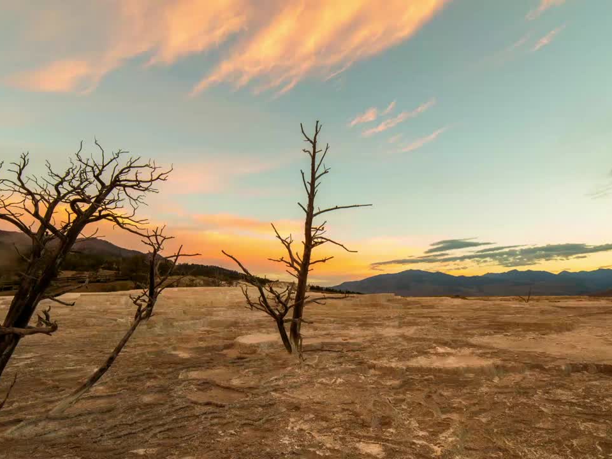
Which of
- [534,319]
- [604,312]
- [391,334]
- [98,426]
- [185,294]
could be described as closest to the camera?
[98,426]

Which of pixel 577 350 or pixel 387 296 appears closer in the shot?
pixel 577 350

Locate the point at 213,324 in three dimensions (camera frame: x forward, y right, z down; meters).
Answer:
(15.54, -3.87, 3.98)

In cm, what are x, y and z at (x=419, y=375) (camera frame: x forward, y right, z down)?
(772, 234, 301)

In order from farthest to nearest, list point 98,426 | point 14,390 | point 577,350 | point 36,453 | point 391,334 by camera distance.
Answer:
point 391,334 → point 577,350 → point 14,390 → point 98,426 → point 36,453

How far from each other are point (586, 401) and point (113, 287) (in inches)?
1480

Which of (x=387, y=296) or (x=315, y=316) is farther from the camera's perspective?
(x=387, y=296)

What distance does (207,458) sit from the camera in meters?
4.42

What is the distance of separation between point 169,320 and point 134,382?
29.3 feet

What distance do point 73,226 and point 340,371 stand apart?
5.85 meters

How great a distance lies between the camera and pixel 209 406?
6.14 metres

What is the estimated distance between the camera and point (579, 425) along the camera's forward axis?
5.26 metres

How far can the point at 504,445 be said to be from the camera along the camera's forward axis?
4750mm

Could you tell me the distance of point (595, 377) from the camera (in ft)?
24.4

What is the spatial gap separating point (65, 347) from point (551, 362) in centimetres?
1274

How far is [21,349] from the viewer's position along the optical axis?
10477 mm

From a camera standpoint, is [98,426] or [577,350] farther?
[577,350]

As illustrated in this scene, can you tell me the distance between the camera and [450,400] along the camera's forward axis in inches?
250

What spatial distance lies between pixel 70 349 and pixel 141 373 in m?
3.98

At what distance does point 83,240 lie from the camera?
524cm

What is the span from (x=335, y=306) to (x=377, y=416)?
20.4 m

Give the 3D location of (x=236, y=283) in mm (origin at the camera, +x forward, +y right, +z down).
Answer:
(39600, -7409, 5780)

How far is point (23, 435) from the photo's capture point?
16.3 feet
